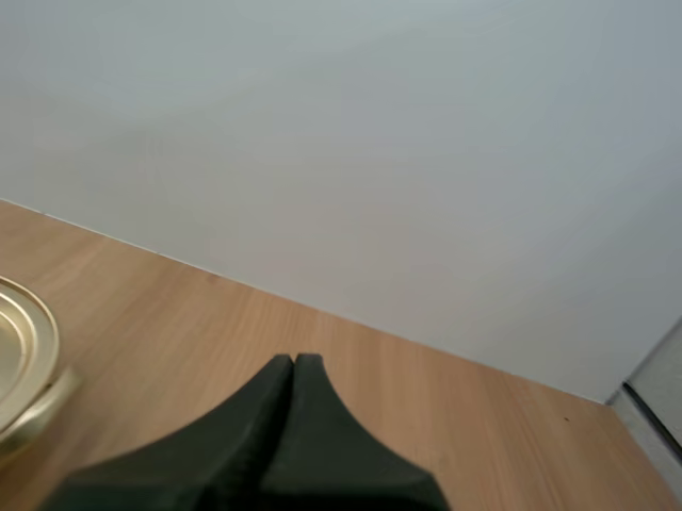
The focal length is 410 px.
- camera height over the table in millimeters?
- Approx. 283 millimetres
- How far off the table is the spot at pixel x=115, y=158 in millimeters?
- Approx. 97 millimetres
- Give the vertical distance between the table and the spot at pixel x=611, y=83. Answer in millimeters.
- Approx. 333 millimetres
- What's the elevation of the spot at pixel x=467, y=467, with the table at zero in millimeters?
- Approx. 0 millimetres
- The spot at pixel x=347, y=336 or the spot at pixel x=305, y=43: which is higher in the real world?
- The spot at pixel x=305, y=43
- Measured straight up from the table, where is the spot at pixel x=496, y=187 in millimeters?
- Approx. 210 millimetres
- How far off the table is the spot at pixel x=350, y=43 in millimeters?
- Approx. 283 millimetres
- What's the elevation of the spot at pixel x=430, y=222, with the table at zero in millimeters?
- Approx. 151 millimetres
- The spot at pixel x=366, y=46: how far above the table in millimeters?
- Approx. 286 millimetres
